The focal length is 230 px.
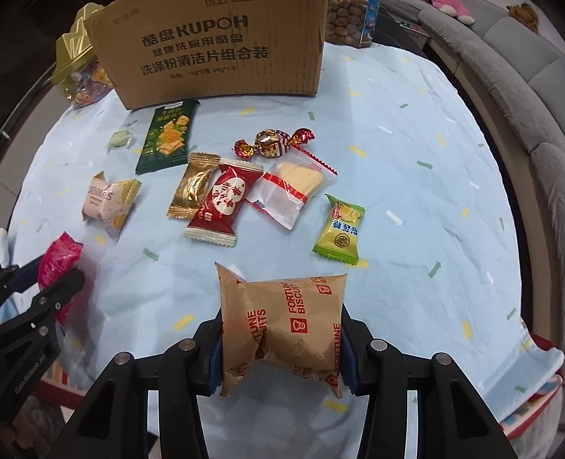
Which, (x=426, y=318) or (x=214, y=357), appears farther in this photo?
(x=426, y=318)

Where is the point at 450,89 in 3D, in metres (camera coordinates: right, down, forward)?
(0.263, -0.224, 0.237)

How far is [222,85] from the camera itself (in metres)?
0.197

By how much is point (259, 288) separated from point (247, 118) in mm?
168

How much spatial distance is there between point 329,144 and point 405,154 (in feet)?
0.235

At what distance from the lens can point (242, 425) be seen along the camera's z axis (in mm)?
103

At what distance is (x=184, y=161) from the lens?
178 millimetres

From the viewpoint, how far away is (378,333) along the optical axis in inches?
4.95

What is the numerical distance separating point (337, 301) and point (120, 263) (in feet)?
0.525

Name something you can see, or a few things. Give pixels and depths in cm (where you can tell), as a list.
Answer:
- gold wrapper (191, 186): 16.1 cm
- cream packet (109, 206): 14.1 cm
- pale blue tablecloth (410, 221): 15.4 cm
- clear packet (292, 188)
- red packet (223, 203): 14.3 cm
- green cracker packet (167, 135): 18.1 cm

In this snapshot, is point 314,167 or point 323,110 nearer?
point 314,167

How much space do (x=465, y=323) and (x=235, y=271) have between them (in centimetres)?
17.6

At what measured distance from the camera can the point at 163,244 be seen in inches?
5.96

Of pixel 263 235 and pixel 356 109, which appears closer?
pixel 263 235

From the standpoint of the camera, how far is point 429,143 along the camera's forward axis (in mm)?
186

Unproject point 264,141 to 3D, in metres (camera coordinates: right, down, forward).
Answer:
(-0.014, -0.067, 0.166)

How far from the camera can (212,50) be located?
0.155 metres

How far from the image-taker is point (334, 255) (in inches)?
5.56
